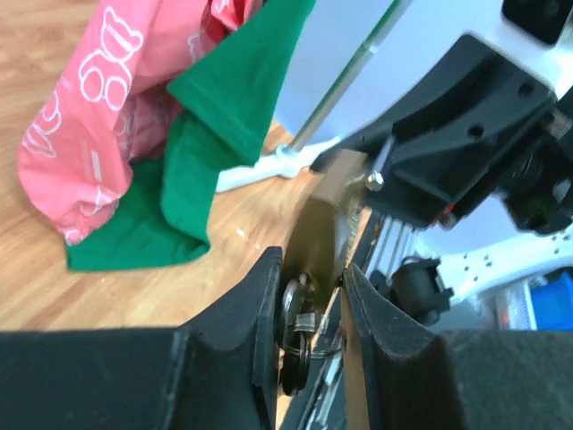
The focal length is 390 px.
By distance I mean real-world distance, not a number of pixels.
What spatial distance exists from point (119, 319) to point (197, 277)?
0.104m

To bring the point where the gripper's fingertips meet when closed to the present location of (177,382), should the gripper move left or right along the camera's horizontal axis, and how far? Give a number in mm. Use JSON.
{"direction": "left", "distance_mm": 22}

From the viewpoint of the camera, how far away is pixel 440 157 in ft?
0.642

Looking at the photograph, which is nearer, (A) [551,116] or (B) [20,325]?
(A) [551,116]

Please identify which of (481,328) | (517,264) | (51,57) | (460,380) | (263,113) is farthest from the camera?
(481,328)

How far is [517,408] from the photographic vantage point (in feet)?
0.094

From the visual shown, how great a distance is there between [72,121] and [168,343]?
327 millimetres

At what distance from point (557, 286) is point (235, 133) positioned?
859mm

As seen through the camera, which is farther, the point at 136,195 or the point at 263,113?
the point at 136,195

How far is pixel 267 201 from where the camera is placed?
2.099 ft

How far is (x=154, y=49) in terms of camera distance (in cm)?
33.0

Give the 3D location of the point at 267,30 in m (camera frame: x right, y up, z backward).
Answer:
(-0.014, 0.135, -0.287)

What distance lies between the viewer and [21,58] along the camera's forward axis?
0.520m

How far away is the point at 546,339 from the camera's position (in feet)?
0.105

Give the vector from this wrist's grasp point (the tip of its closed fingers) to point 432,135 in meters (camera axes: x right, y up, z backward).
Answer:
(0.063, 0.061, -0.045)

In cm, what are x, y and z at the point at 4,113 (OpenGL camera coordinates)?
(-32.0, 11.6, -46.7)

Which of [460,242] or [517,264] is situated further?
[460,242]

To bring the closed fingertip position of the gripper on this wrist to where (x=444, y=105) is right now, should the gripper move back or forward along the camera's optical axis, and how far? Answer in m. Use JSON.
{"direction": "forward", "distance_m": 0.056}

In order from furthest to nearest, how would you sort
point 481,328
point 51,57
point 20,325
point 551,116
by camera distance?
point 481,328 → point 51,57 → point 20,325 → point 551,116

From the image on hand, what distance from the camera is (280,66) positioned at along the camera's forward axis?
0.307 metres

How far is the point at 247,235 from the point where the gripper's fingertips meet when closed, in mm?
432

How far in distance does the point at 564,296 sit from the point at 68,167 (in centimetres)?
94.1

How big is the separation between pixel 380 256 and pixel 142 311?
46.0 cm

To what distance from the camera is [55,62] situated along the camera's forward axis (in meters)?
0.548

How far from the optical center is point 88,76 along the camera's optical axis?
0.946ft

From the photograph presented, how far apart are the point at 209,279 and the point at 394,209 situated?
0.335 meters

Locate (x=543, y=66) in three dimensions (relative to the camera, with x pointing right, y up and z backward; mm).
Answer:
(140, 81, -197)
